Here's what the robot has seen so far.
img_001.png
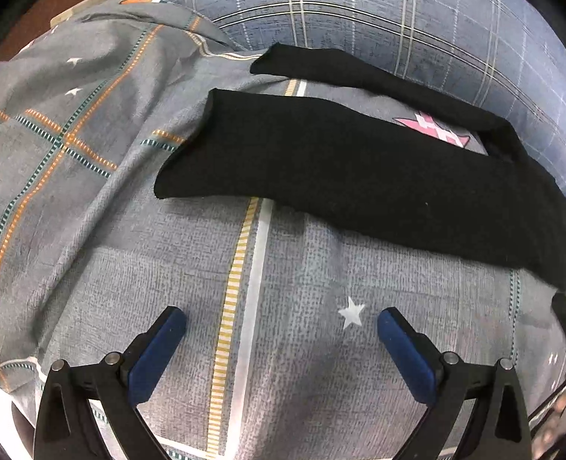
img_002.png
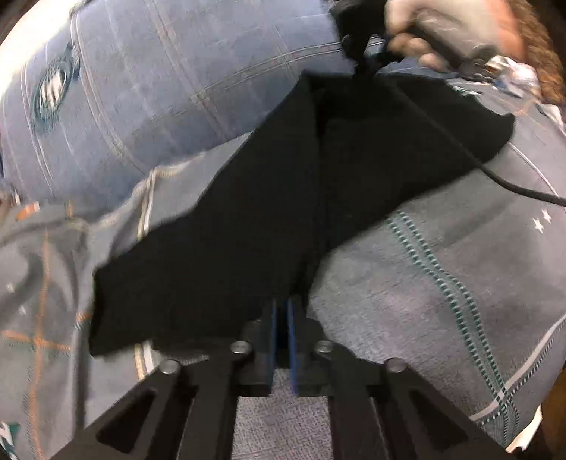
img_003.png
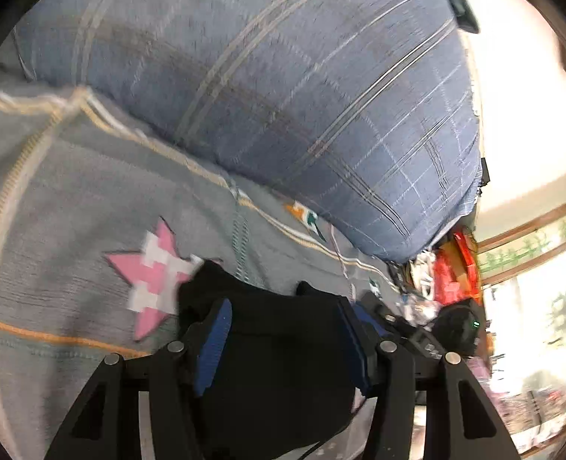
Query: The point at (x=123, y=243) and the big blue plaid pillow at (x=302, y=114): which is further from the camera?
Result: the big blue plaid pillow at (x=302, y=114)
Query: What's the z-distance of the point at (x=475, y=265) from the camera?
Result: approx. 61.3 centimeters
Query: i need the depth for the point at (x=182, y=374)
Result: approx. 6.2 centimeters
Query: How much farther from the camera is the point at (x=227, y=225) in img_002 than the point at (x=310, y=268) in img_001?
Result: 6.2 centimeters
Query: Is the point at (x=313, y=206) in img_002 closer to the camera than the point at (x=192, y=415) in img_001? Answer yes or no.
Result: no
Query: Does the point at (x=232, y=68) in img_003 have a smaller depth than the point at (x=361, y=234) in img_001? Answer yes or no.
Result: no
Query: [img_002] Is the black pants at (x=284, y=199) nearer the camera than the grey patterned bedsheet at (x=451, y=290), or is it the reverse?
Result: the grey patterned bedsheet
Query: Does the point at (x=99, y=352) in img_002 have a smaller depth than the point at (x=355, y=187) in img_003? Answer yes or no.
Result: yes
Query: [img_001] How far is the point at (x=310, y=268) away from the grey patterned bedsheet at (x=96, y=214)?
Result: approx. 14.1 centimeters
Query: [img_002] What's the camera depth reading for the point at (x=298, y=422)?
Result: approx. 9.3 centimeters
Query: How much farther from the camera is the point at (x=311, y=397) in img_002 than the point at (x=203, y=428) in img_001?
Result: 2.1 centimeters
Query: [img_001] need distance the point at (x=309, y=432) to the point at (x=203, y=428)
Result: approx. 5.6 centimeters
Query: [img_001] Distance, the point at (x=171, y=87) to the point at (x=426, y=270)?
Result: approx. 29.2 centimeters
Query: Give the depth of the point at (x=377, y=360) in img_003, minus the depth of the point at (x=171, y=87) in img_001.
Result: -12.7 centimeters
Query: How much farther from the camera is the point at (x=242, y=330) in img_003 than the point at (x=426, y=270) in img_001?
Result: 6.3 centimeters
